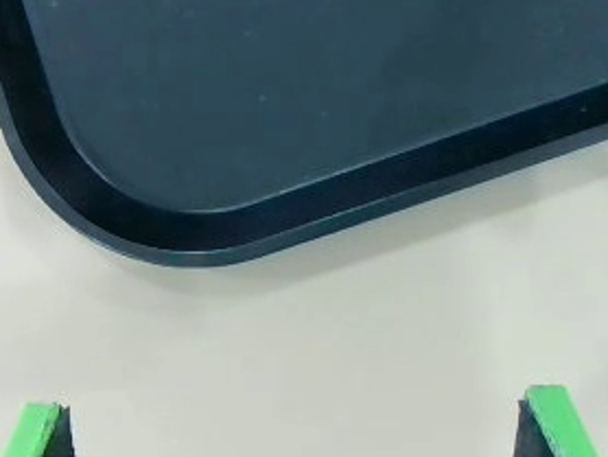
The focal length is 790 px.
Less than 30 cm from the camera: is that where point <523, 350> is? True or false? true
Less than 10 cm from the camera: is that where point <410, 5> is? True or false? false
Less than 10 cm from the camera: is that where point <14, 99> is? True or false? false
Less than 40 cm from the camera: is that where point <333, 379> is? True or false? true
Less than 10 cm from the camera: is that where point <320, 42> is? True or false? false
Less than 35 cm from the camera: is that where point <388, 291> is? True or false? true
